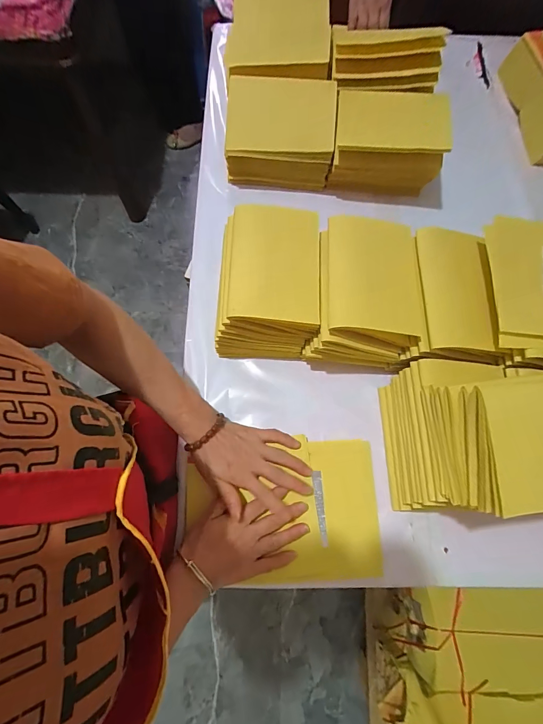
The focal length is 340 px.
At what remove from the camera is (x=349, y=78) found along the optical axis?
0.526 meters

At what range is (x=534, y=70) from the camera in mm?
609

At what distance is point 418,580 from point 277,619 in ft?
3.150

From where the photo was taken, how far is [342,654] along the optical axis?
1.125m

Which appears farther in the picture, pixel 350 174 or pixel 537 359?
pixel 350 174

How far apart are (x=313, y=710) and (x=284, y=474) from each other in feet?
3.928

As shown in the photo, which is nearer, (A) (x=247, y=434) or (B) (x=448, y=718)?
(A) (x=247, y=434)

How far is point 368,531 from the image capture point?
0.415m

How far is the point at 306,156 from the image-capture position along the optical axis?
524 millimetres

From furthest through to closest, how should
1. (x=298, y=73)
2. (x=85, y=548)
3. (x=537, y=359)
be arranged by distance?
1. (x=298, y=73)
2. (x=537, y=359)
3. (x=85, y=548)

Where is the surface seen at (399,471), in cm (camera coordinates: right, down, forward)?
(16.1, 13.9, 43.4)

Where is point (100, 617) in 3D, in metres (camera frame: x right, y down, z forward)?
(-0.090, 0.135, 0.181)

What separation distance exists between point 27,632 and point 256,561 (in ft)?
0.929

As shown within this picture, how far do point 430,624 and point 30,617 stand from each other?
96.8cm

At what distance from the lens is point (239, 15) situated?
0.652m

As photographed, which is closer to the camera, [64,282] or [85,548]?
[85,548]

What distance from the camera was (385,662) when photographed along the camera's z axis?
1.041m

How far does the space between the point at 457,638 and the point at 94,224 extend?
2032mm

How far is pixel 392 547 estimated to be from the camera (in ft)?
1.398

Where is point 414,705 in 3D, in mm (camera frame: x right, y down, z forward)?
(326, 783, 784)

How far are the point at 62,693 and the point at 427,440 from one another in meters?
0.367

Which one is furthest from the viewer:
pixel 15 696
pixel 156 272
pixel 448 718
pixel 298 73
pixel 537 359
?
pixel 156 272

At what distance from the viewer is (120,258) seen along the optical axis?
64.32 inches
